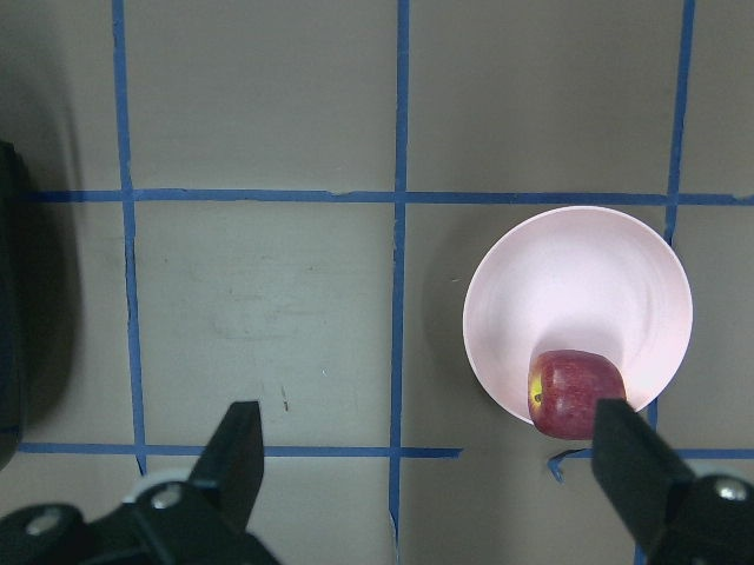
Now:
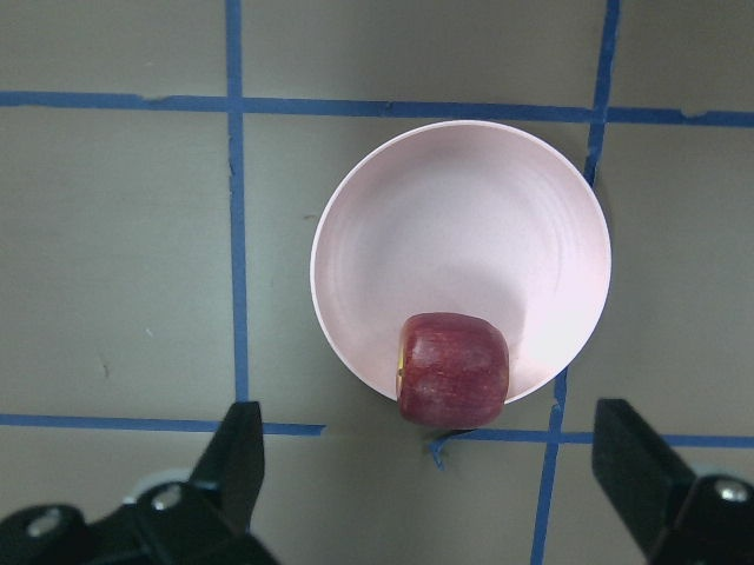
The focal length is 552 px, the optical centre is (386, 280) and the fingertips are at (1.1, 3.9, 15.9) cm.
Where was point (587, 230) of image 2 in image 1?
[671, 284]
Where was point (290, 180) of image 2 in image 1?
[440, 253]
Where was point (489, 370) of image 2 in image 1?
[613, 390]
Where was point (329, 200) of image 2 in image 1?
[477, 267]
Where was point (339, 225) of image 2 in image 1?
[482, 285]
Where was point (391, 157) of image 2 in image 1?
[522, 233]
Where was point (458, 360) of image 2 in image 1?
[590, 383]
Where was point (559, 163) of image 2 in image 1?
[648, 235]
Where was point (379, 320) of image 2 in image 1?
[513, 358]
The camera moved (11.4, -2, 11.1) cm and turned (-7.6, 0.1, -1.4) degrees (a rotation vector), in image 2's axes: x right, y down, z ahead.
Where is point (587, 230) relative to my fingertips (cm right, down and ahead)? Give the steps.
Same point in image 1: (671, 284)
Lens distortion: small
With the camera's turn undone = (671, 284) rotated by (7.6, -0.1, 1.4) degrees = (672, 217)
Shift in x = 672 - 587 = 85 px
Pixels from centre = 672 - 386 = 286 px
Depth = (focal length · move right - pixels from centre · move ahead) / shift = (552 · 11.4 - 286 · 11.1) / 85 = (6292.8 - 3174.6) / 85 = 3118.2 / 85 = 36.7 cm
Right of the camera = (x - centre x) · depth / focal length = (587 - 386) · 36.7 / 552 = 13.4 cm
Down from the camera = (y - centre y) · depth / focal length = (230 - 280) · 36.7 / 552 = -3.3 cm
From the fingertips = (right, down, depth) - fingertips = (13.4, -3.3, 36.7) - (1.1, 3.9, 15.9) = (12.3, -7.2, 20.8) cm
Is that point where the fingertips would close? no
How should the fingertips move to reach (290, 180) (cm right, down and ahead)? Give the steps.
Same point in image 1: (440, 253)
Lens distortion: small
With the camera's turn undone = (440, 253) rotated by (7.6, -0.1, 1.4) degrees = (441, 180)
Shift in x = 441 - 290 = 151 px
Pixels from centre = 441 - 386 = 55 px
Depth = (focal length · move right - pixels from centre · move ahead) / shift = (552 · 11.4 - 55 · 11.1) / 151 = (6292.8 - 610.5) / 151 = 5682.3 / 151 = 37.6 cm
Right of the camera = (x - centre x) · depth / focal length = (290 - 386) · 37.6 / 552 = -6.5 cm
Down from the camera = (y - centre y) · depth / focal length = (180 - 280) · 37.6 / 552 = -6.8 cm
From the fingertips = (right, down, depth) - fingertips = (-6.5, -6.8, 37.6) - (1.1, 3.9, 15.9) = (-7.6, -10.7, 21.7) cm
Is that point where the fingertips would close? no
